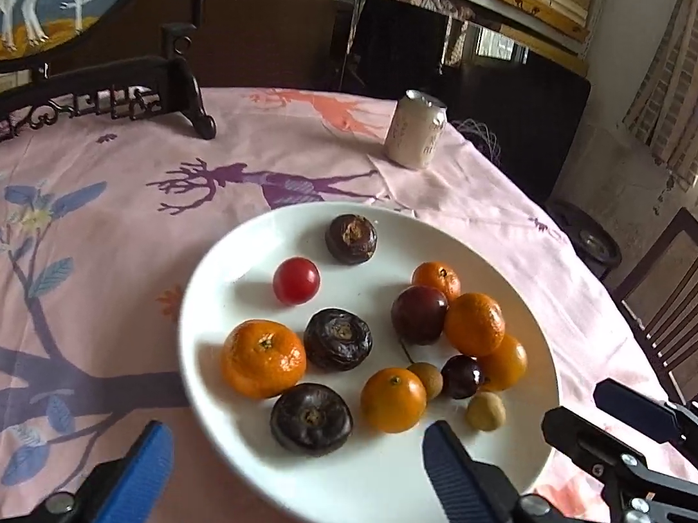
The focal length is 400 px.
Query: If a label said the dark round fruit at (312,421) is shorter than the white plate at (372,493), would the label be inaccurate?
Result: no
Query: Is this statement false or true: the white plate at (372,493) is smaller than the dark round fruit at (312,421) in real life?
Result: false
